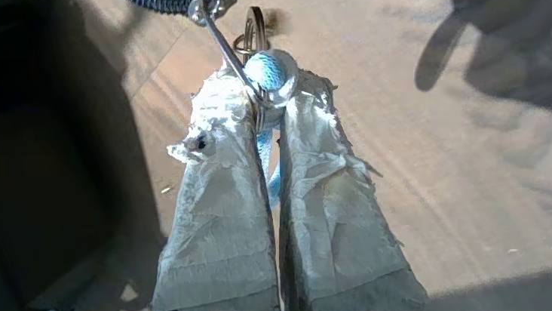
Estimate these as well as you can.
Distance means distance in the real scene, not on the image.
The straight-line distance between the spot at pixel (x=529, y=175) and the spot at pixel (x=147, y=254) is 46.4 cm.
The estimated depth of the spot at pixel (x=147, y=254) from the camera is 62.6 cm.
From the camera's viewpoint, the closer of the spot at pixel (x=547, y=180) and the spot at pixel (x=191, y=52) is the spot at pixel (x=547, y=180).
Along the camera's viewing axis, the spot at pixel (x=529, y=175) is 30.8 cm out.
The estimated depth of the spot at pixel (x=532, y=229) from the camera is 32.6 cm.
